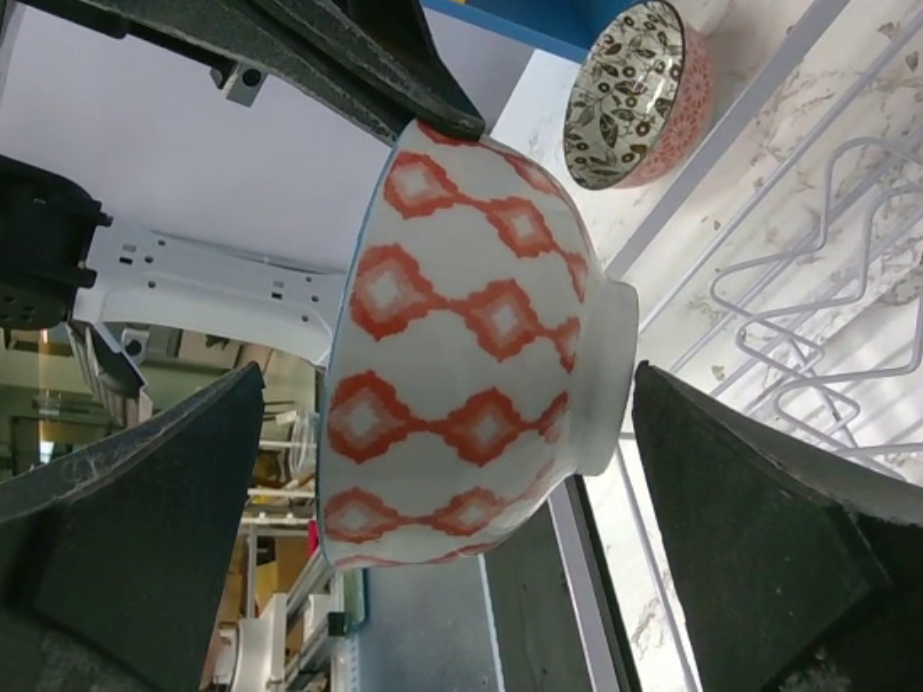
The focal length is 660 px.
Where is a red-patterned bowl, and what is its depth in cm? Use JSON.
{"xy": [482, 364], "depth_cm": 12.1}
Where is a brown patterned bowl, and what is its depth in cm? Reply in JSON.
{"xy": [639, 106], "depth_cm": 44.7}
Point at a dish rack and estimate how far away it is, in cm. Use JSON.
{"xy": [859, 351], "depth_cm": 28.8}
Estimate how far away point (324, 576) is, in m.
0.982
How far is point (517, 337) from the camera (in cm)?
12.4
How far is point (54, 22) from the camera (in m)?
0.647
